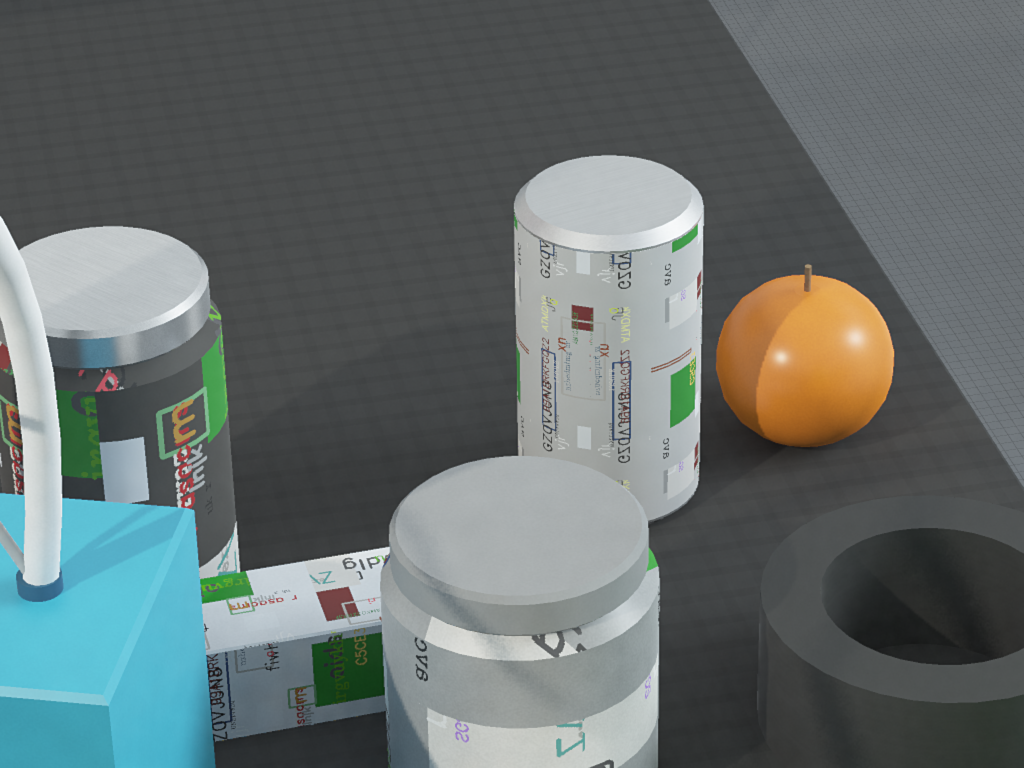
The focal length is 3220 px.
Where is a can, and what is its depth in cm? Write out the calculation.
Location: (612, 323)
Edges: (516, 338), (700, 341)
Size in the image = sqrt((700 - 516)**2 + (341 - 338)**2) = 184 px
Physical size ~ 6.5 cm
Distance = focal length * physical size / size in the image = 3220 * 6.5 / 184 = 113.8 cm
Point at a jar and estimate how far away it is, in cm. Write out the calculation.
Location: (520, 621)
Edges: (381, 612), (658, 612)
Size in the image = 658 - 381 = 277 px
Physical size ~ 8.5 cm
Distance = focal length * physical size / size in the image = 3220 * 8.5 / 277 = 98.8 cm
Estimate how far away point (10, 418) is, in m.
1.058
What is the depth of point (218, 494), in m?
1.087
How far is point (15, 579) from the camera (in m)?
0.923
